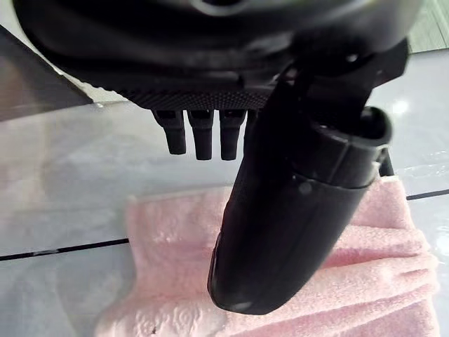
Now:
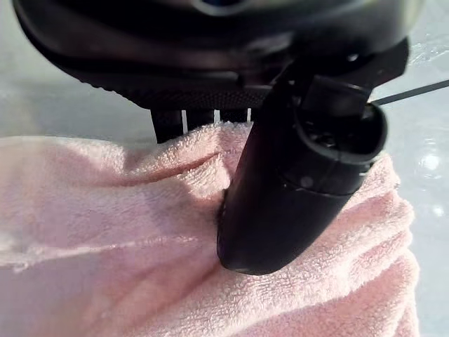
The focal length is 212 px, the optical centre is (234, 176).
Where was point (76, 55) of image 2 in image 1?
on the gripper
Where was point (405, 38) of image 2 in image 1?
on the gripper
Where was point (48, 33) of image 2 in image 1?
on the gripper
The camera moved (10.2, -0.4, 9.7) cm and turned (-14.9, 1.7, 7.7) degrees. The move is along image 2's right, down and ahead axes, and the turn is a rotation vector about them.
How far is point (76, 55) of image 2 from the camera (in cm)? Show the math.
Same point in image 1: it moves with the camera, so can't triangulate
Depth ≈ 4.7 cm
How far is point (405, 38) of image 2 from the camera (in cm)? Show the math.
Same point in image 1: it moves with the camera, so can't triangulate
Depth ≈ 4.6 cm
